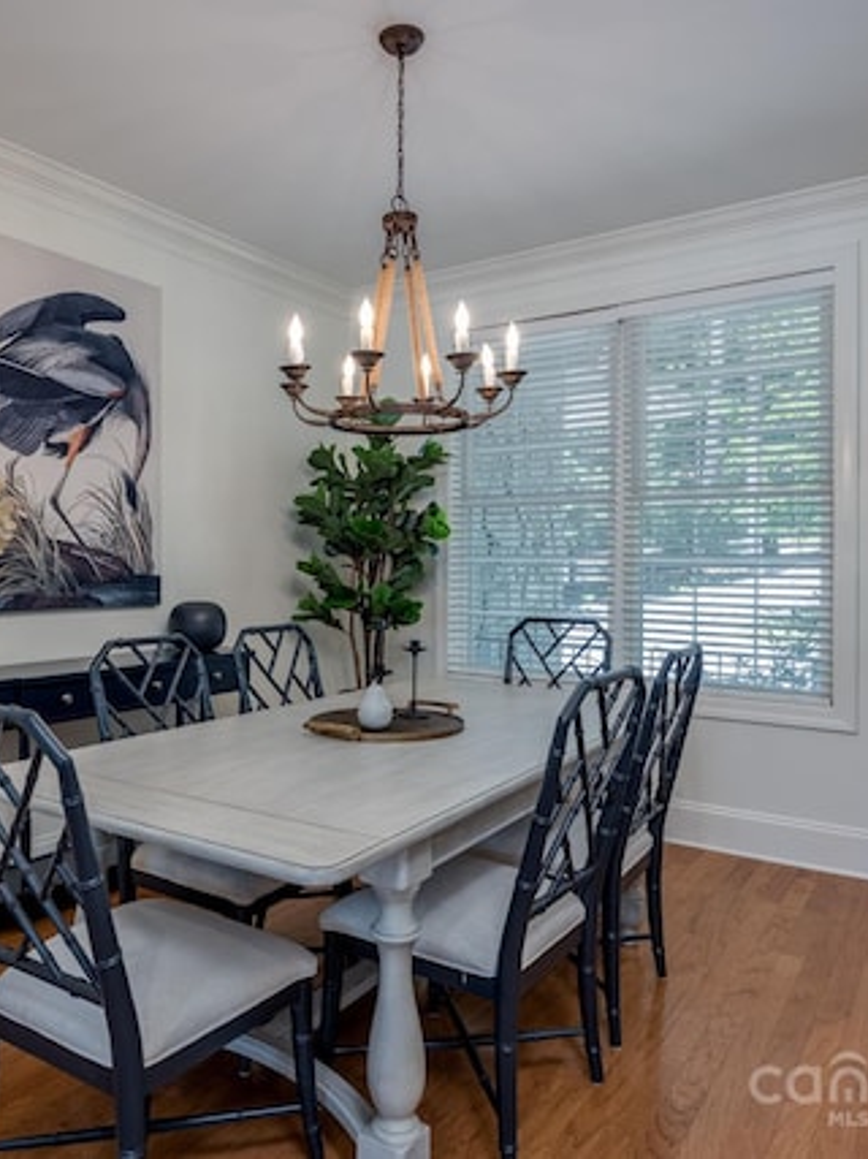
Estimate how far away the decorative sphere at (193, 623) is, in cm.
365.2
